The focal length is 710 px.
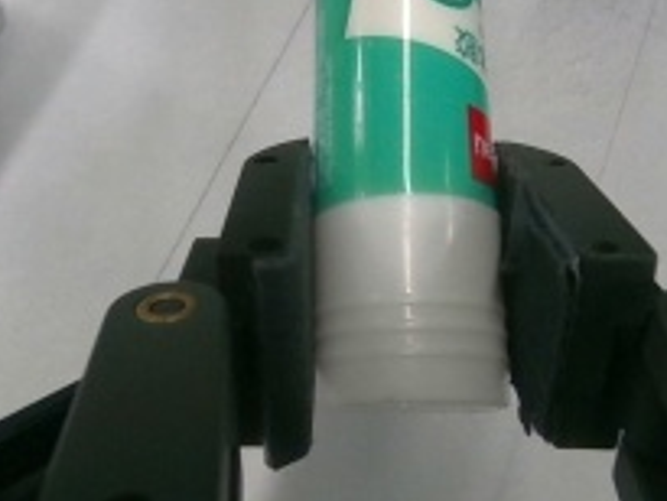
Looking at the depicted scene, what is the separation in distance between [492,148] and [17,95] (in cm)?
13.1

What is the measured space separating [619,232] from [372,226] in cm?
2.7

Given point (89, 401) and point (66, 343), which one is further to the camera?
point (66, 343)

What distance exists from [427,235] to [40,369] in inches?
4.29

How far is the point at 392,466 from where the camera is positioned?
158mm

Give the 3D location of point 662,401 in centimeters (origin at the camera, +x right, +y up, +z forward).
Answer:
(3.3, -1.5, 6.9)

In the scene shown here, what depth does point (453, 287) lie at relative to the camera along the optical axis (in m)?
0.079

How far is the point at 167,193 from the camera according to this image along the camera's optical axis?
17.2 centimetres

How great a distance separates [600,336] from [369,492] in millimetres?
95

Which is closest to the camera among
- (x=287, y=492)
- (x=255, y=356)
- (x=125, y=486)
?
(x=125, y=486)

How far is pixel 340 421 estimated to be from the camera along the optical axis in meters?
0.159

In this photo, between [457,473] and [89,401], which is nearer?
[89,401]

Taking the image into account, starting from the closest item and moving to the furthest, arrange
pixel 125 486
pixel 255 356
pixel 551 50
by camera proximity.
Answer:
1. pixel 125 486
2. pixel 255 356
3. pixel 551 50

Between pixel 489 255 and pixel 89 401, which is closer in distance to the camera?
pixel 89 401

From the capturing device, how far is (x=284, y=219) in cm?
8.0

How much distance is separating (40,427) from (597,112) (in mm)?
174

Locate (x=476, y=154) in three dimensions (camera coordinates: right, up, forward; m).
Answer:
(0.017, 0.011, 0.084)

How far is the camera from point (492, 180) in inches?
3.42

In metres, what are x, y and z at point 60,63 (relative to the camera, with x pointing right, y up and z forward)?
(-0.068, 0.047, 0.179)

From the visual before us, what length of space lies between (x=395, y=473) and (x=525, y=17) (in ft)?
0.440

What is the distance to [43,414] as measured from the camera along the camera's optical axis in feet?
0.236

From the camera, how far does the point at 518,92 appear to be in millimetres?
197

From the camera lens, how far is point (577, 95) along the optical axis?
0.199m
